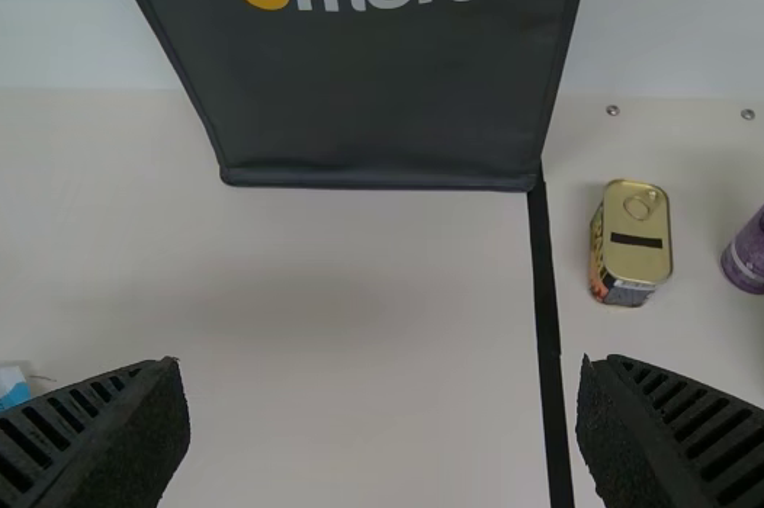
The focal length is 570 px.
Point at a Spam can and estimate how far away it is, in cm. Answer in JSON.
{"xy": [631, 227], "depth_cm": 47.0}
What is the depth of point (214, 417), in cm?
44.2
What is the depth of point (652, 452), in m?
0.083
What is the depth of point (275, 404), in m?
0.447
